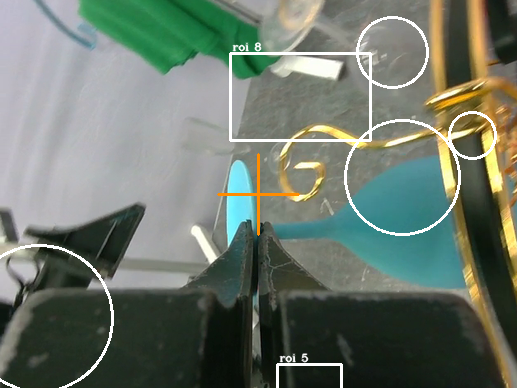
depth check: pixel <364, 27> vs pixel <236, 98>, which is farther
pixel <236, 98>
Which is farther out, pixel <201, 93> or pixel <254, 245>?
pixel <201, 93>
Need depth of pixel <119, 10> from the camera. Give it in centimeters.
approx. 49.8 centimetres
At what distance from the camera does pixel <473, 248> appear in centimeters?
approx. 11.4 centimetres
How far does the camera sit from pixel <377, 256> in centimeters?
approx. 16.5 centimetres
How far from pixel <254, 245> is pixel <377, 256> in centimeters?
approx. 8.2 centimetres
